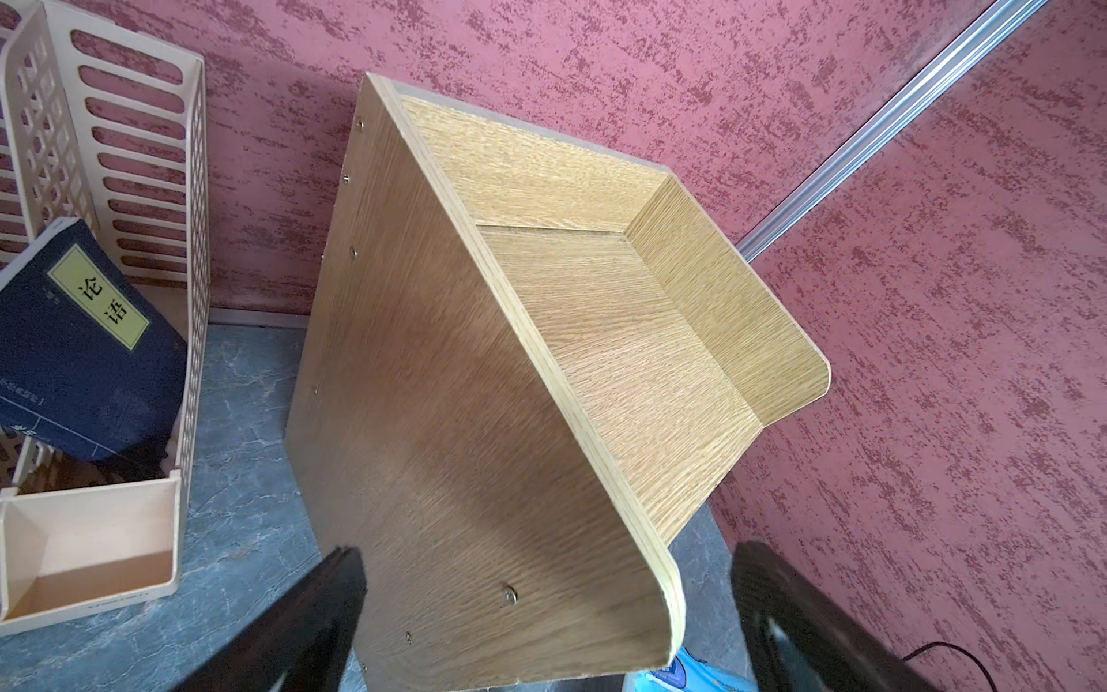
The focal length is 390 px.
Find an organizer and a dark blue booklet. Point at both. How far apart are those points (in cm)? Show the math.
Organizer: at (105, 150), depth ≈ 33.1 cm
Dark blue booklet: at (94, 354), depth ≈ 30.8 cm
Gap in the image plane ≈ 16.3 cm
Depth gap = 33.1 - 30.8 = 2.3 cm
Total distance = √(gap in the image plane² + depth gap²) = √(16.3² + 2.3²) = 16.5 cm
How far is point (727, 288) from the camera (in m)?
0.379
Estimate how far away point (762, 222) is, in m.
0.754
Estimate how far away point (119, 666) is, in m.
0.298
